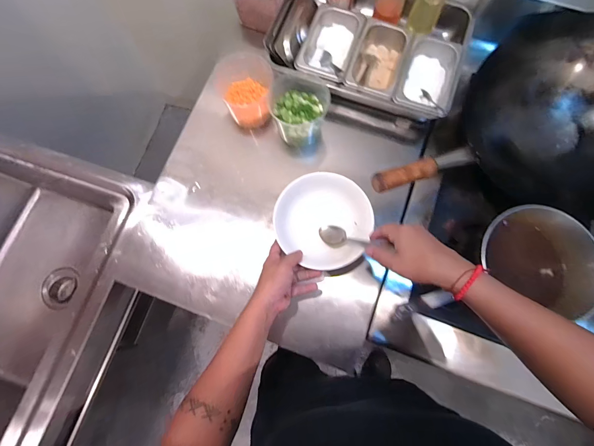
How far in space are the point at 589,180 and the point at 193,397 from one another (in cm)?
81.3

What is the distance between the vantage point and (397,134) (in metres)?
0.629

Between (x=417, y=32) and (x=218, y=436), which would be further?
(x=417, y=32)

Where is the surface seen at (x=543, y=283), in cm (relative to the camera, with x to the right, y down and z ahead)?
(44.5, 11.0, 52.5)

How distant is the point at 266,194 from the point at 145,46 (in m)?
1.144

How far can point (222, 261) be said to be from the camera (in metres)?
0.577

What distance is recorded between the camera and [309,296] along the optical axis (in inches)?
22.05

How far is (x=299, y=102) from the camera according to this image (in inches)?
23.19

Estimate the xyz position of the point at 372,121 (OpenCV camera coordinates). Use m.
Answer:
(0.165, -0.222, 0.639)

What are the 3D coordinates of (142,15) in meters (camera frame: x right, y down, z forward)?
(-0.639, -0.857, 1.207)

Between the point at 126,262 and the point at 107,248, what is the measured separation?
6.4 cm

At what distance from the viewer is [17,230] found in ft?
2.786

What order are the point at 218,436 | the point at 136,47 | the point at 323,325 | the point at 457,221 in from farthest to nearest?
1. the point at 136,47
2. the point at 457,221
3. the point at 323,325
4. the point at 218,436

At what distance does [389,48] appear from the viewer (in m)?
0.655

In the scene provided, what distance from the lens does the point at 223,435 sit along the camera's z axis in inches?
13.88

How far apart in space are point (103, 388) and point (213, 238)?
1.132 m

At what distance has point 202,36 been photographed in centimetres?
142.7

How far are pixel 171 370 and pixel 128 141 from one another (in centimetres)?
106.4

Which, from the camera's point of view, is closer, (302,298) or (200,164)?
(302,298)

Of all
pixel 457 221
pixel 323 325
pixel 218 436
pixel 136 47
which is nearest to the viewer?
pixel 218 436

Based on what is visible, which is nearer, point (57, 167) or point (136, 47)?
point (57, 167)

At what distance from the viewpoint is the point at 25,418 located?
1.788 ft

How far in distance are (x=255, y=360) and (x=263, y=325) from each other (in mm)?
48
